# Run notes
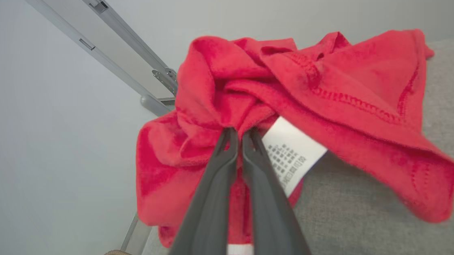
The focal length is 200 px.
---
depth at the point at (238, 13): 448 millimetres
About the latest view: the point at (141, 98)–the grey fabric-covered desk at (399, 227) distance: 646 millimetres
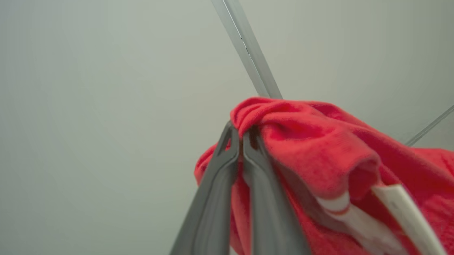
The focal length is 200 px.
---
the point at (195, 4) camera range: 518 millimetres
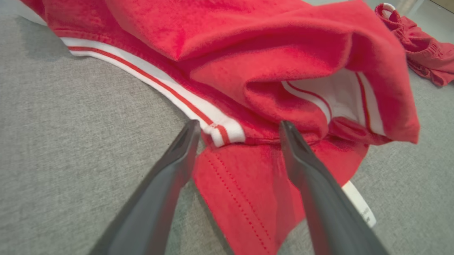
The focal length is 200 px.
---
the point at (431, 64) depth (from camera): 239 millimetres
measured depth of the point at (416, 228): 134 millimetres
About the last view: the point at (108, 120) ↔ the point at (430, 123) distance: 303 millimetres
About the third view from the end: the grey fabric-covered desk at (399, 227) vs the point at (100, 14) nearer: the grey fabric-covered desk at (399, 227)
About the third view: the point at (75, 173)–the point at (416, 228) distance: 223 millimetres
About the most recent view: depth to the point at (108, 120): 128 millimetres
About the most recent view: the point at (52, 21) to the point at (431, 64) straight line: 410 millimetres
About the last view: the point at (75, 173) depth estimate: 107 millimetres
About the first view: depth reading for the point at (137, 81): 615 millimetres
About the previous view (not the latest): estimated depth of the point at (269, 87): 606 millimetres
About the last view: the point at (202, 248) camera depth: 101 millimetres
